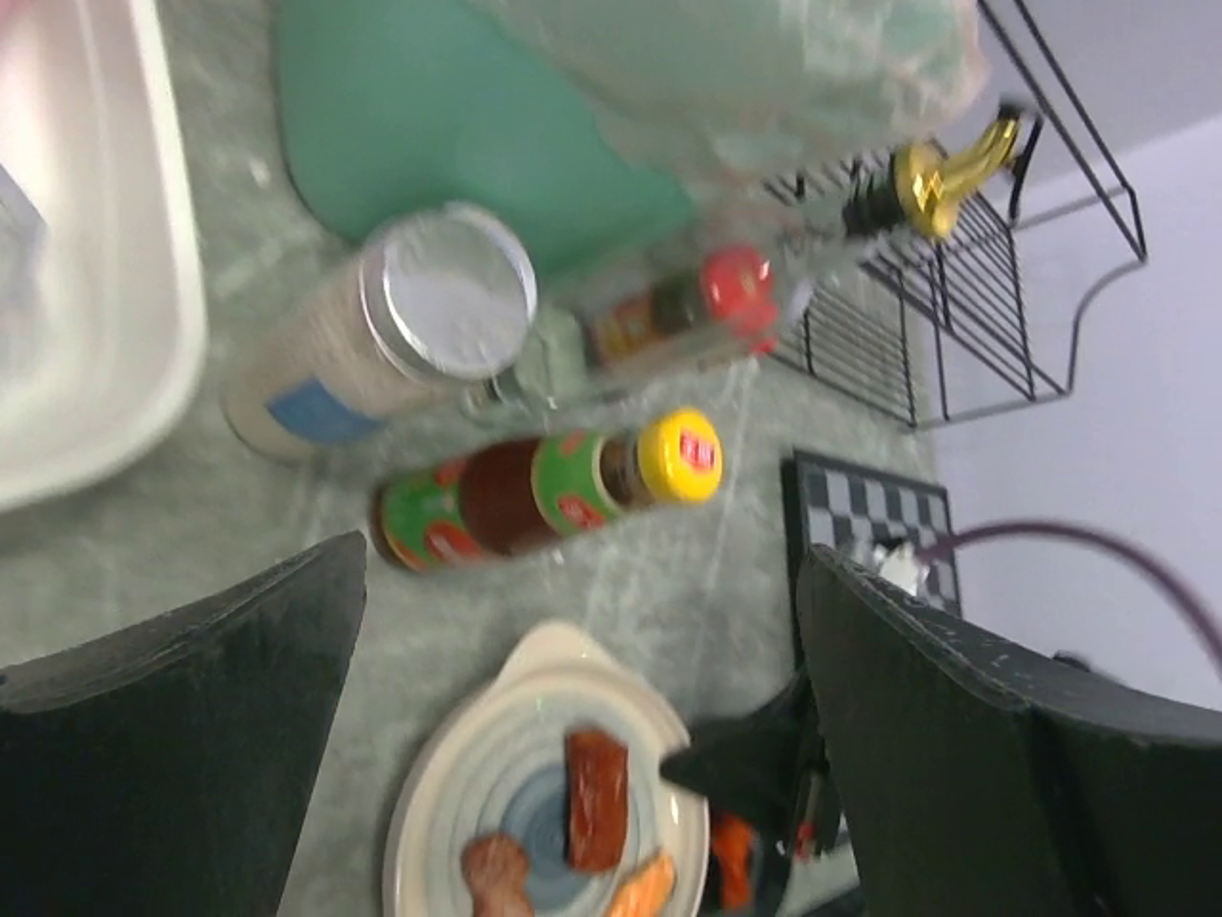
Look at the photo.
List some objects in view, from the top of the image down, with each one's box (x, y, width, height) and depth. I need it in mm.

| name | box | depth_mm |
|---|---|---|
| white plastic tub | [0, 0, 206, 510] | 282 |
| black wire rack | [768, 0, 380, 430] | 841 |
| green container | [275, 0, 420, 275] | 311 |
| clear glass bottle | [466, 107, 556, 313] | 378 |
| metal can | [221, 204, 316, 256] | 239 |
| brown sauce bottle | [370, 409, 352, 162] | 292 |
| white plate | [384, 623, 324, 294] | 376 |
| brown food piece | [565, 728, 63, 145] | 393 |
| brown food piece | [462, 833, 67, 69] | 356 |

